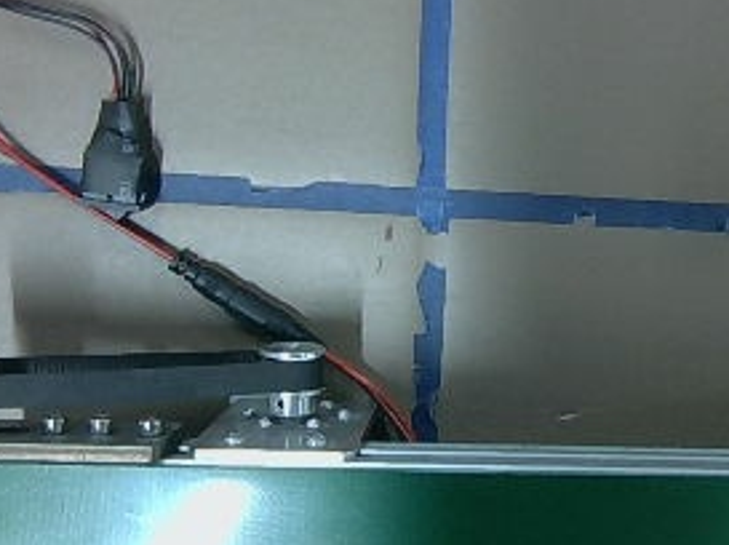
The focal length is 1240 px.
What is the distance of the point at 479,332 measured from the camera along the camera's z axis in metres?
0.43

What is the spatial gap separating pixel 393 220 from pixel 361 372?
5.5 centimetres

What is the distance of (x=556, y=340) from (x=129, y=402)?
0.14 meters

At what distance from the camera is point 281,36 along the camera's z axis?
1.401 feet

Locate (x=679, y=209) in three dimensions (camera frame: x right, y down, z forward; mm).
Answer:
(109, -22, 421)

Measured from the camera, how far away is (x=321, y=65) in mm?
427

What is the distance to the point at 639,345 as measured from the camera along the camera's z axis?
0.43m

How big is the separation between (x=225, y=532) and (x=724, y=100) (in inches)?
8.52

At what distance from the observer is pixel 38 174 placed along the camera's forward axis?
1.448ft

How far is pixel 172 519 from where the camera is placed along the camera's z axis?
14.90 inches

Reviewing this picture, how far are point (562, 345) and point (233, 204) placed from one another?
12.4cm

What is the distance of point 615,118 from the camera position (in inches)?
16.48

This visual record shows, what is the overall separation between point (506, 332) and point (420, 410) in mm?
41

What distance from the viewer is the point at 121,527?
38.0cm

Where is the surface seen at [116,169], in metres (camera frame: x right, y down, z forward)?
(-0.081, -0.034, 0.426)

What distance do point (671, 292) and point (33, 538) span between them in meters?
0.22

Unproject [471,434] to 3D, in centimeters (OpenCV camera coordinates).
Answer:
(3.8, 5.8, 44.0)

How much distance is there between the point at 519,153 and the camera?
0.42m
